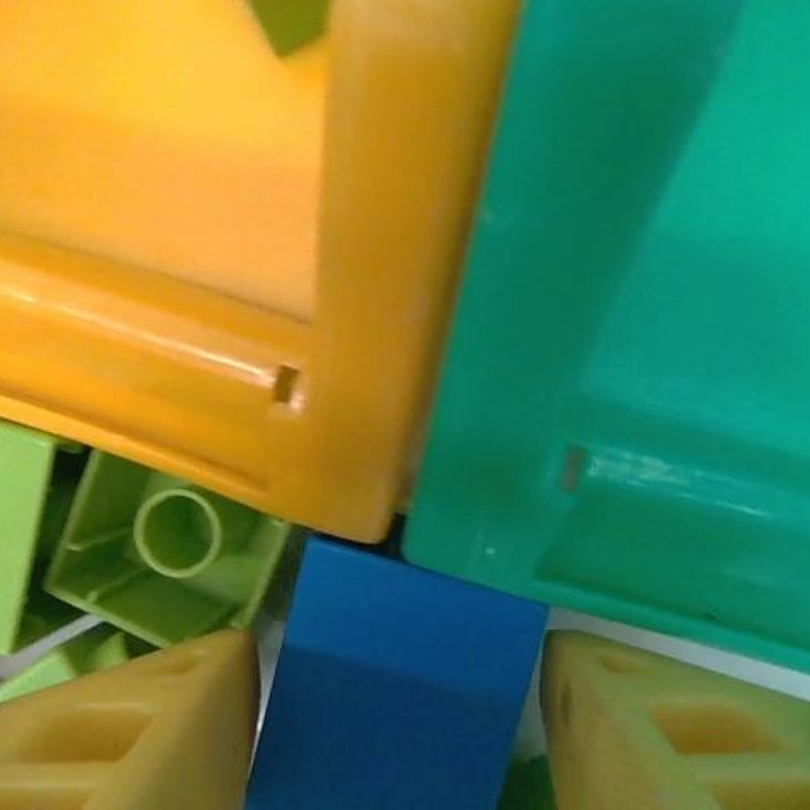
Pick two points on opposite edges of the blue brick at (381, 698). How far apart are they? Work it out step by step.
Real size ≈ 3.2 cm
Edge pixels: (274, 671), (516, 733)
Size in pixels = √((516 - 274)² + (733 - 671)²) = 250 px
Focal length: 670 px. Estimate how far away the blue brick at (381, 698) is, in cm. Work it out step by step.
Distance = focal length × real size / size in pixels = 670 × 3.2 / 250 = 8.6 cm
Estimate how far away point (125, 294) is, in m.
0.074
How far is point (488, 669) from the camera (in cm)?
8.3
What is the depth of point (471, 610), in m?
0.082
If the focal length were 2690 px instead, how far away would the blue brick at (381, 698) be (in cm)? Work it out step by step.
Distance = focal length × real size / size in pixels = 2690 × 3.2 / 250 = 34.4 cm
